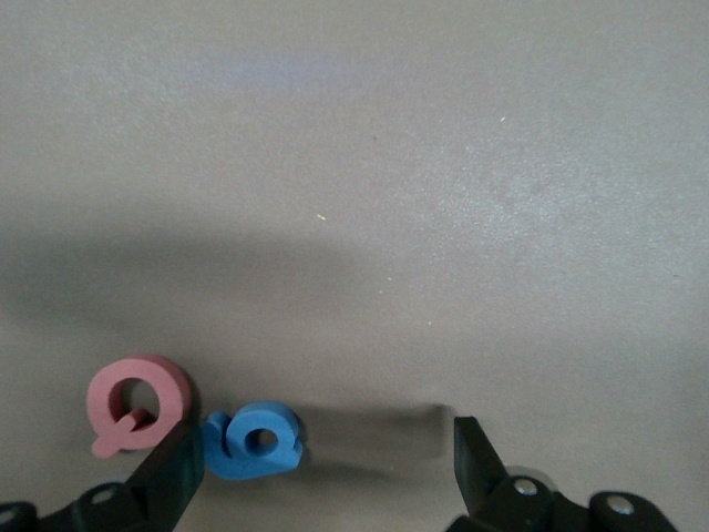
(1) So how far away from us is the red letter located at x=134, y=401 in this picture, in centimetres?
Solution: 15.2 cm
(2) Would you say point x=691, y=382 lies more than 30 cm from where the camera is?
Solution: no
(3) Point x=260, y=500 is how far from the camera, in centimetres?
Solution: 15.6 cm
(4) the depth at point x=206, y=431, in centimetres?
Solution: 14.6 cm
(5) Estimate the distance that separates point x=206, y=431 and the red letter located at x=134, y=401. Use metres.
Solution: 0.030 m
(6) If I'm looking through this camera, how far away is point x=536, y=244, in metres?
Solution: 0.151 m
